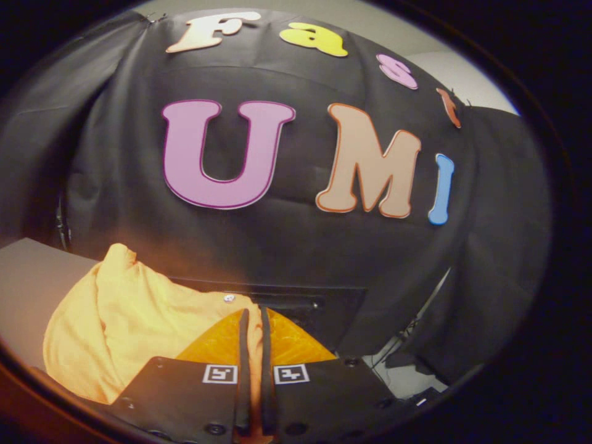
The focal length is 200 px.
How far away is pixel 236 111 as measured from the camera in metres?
0.373

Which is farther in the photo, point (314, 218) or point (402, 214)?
point (402, 214)

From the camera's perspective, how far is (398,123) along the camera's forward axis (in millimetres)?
448

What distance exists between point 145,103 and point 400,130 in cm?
66.9

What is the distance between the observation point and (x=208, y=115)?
36.6 cm

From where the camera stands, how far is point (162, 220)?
16.72 inches

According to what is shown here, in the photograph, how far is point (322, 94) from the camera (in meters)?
0.390

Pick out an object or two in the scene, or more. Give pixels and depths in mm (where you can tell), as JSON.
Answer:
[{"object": "pale counter", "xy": [16, 277]}, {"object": "black cloth wall", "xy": [293, 246], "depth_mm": 490}]

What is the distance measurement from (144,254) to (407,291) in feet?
2.926

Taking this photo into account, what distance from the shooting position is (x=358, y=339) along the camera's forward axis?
0.661 metres

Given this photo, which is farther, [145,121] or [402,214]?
[402,214]

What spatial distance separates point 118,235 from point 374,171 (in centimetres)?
70.2

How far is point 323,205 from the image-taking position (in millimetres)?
451

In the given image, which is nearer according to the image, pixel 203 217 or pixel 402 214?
pixel 203 217

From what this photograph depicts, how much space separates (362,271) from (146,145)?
701mm

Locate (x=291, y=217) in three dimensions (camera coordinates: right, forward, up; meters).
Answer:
(-0.009, 0.465, 0.012)

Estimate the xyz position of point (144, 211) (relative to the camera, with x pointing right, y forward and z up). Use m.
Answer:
(-0.379, 0.408, 0.035)

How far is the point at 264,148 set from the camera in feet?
1.309
